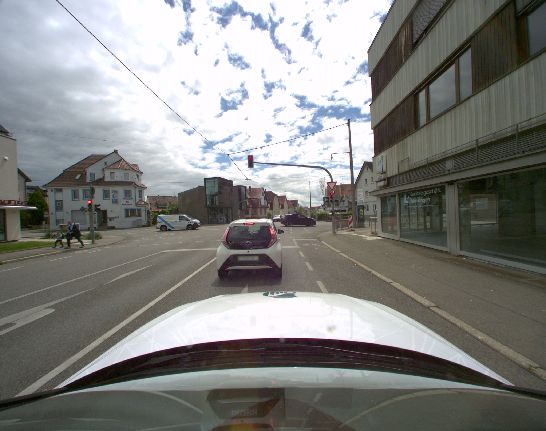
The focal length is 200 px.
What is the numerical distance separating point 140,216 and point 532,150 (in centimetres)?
4418

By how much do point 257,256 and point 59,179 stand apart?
47.0m

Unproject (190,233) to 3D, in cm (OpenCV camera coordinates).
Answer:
(-882, 197, 2088)

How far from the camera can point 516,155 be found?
14.2 ft

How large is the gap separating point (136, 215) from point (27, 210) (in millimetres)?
21499

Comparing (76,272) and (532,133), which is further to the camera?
(76,272)

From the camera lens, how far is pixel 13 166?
14.7 meters

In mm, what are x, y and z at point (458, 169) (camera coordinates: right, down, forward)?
(5152, -1259, 5795)

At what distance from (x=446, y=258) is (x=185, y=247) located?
11078mm

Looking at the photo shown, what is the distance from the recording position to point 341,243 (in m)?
10.2

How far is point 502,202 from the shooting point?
9.04 meters

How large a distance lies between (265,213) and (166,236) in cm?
4827

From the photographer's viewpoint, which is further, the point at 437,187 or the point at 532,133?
the point at 437,187

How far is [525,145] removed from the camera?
14.7 ft

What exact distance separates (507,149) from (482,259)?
2.84 meters

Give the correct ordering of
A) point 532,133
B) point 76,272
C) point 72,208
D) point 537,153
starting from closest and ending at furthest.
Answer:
1. point 537,153
2. point 532,133
3. point 76,272
4. point 72,208

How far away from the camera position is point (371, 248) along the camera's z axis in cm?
847

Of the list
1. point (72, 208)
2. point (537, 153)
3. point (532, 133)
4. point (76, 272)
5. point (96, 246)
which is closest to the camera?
point (537, 153)

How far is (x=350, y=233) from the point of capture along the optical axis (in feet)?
46.1

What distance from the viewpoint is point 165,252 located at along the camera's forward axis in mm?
9652

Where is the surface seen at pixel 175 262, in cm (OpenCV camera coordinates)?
(-346, 165, 701)

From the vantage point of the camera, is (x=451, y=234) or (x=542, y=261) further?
(x=451, y=234)

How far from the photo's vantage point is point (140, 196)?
37975mm
